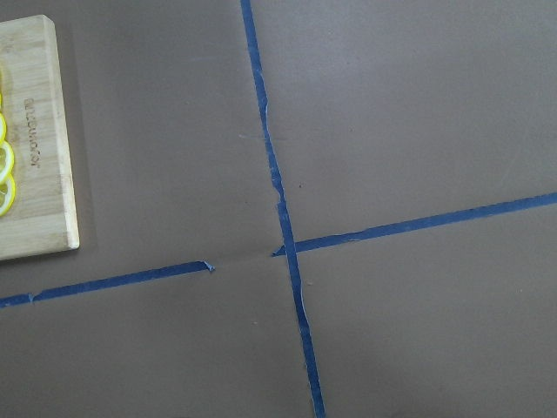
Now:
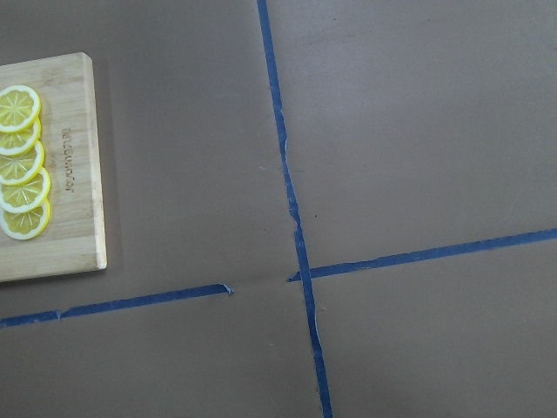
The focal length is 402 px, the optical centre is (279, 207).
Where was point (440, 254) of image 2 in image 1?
[432, 223]
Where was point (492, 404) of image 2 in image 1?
[486, 377]
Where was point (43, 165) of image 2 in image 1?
[5, 139]
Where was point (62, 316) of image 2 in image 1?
[34, 299]
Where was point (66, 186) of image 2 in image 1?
[31, 161]
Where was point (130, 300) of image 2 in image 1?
[106, 280]
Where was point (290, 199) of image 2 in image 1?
[272, 169]
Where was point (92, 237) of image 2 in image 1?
[62, 215]
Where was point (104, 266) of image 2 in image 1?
[76, 245]
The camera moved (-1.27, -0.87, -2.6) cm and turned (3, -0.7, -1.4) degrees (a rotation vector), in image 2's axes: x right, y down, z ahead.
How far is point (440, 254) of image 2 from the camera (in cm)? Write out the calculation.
Same point in image 1: (432, 223)
Lens distortion: small
Corrected for the turn = (432, 223) rotated by (-3, 0.7, 1.4) degrees = (438, 248)
Parallax in y = 248 − 254 = -6 px, too small to triangulate
Depth ≈ 40.6 cm
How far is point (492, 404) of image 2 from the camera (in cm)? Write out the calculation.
Same point in image 1: (486, 377)
Lens distortion: small
Corrected for the turn = (486, 377) rotated by (-3, 0.7, 1.4) degrees = (493, 409)
Parallax in y = 409 − 404 = 5 px, too small to triangulate
Depth ≈ 38.7 cm
